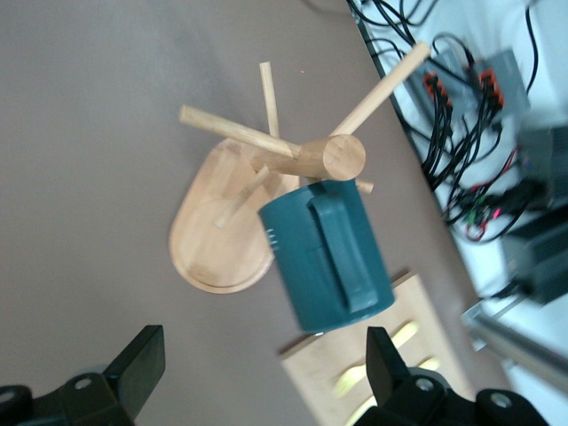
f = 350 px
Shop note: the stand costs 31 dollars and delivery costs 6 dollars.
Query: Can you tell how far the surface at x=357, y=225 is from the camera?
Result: Depth: 216 millimetres.
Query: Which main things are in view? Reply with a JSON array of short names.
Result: ["wooden peg stand", "teal mug", "wooden board", "pale utensils", "black cables", "grey boxes", "metal bar", "black gripper parts"]
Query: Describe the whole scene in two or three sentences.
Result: A wooden stand with several pegs and an oval base is on a grey-brown surface, with a teal mug hanging from it. A light wooden board with pale utensils lies nearby, and black gripper parts show at the bottom edge. On the right, grey boxes and a tangle of black cables sit on a white surface.
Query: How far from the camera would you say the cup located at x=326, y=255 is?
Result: It's about 222 millimetres away.
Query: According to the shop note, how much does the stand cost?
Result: The stand costs 31 dollars.
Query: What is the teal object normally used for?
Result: It is normally used for drinking hot drinks such as tea or coffee.
